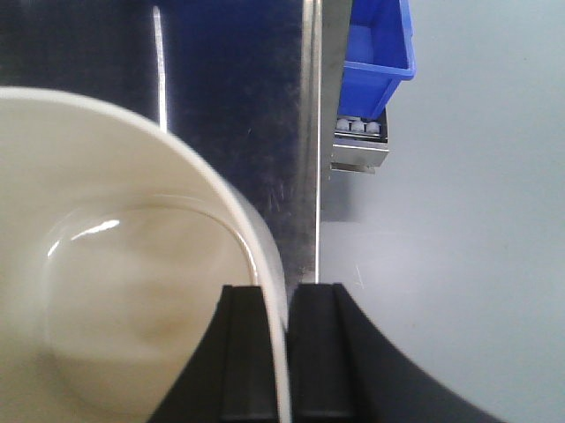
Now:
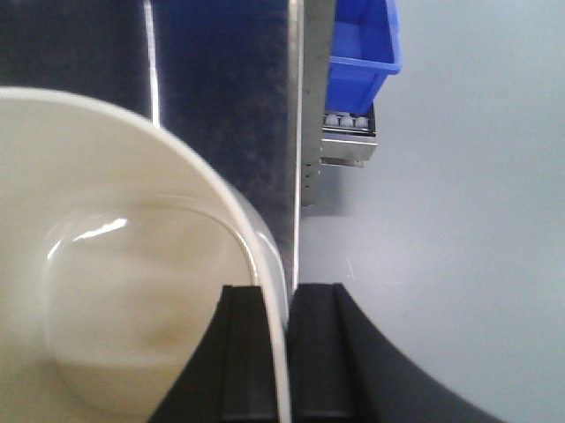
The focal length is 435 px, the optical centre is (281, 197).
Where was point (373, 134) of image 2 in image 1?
[385, 140]
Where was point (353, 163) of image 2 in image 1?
[364, 169]
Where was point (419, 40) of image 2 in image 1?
[432, 43]
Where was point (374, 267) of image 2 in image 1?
[383, 275]
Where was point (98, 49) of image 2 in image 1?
[109, 61]
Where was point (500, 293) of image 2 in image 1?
[512, 303]
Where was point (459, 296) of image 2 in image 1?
[470, 306]
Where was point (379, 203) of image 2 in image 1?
[389, 209]
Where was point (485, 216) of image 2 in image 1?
[497, 224]
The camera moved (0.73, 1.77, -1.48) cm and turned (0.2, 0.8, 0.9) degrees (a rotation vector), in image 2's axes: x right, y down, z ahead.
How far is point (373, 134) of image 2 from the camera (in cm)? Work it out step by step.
Same point in image 1: (385, 140)
Lens distortion: small
Corrected for the turn = (385, 140) rotated by (-0.2, -0.8, -0.9) degrees = (378, 140)
Shift in y = 140 - 134 = 6 px, too small to triangulate
Depth by eye ≈ 109.6 cm
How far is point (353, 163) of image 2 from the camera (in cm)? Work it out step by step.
Same point in image 1: (364, 169)
Lens distortion: small
Corrected for the turn = (364, 169) rotated by (-0.2, -0.8, -0.9) degrees = (357, 169)
Shift in y = 169 - 163 = 6 px, too small to triangulate
Depth by eye ≈ 114.1 cm
